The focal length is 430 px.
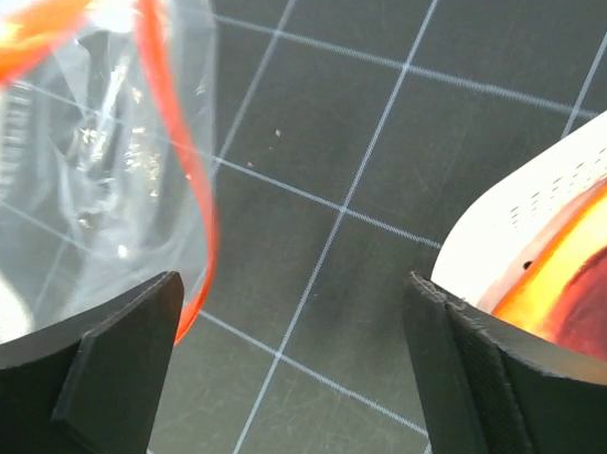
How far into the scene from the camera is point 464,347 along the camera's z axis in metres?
0.095

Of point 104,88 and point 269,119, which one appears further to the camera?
point 104,88

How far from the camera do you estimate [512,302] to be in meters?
0.226

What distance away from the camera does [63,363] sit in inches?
2.92

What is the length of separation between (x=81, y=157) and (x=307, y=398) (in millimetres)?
269

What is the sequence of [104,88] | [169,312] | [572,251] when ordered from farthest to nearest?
[104,88], [572,251], [169,312]

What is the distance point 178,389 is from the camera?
1.007ft

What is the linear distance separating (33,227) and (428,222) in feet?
1.064

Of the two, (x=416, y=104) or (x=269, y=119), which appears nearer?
(x=416, y=104)

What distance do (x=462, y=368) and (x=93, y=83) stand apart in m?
0.380

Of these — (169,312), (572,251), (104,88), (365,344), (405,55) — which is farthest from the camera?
(104,88)

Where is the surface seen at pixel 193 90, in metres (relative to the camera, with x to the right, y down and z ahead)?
(-0.087, -0.108, 0.342)

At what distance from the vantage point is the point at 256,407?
0.289 m

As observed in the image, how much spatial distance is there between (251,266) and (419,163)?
0.135 meters

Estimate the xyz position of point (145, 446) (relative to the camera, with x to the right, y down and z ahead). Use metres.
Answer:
(-0.043, 0.060, 0.115)

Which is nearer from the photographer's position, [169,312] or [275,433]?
[169,312]

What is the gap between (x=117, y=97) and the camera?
359 mm

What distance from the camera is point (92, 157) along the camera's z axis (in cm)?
35.8

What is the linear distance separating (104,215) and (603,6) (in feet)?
1.241

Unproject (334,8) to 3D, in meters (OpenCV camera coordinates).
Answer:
(0.023, -0.162, 0.320)

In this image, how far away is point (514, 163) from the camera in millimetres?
268

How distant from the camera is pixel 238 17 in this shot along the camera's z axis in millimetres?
342

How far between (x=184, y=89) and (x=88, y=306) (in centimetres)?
19.0
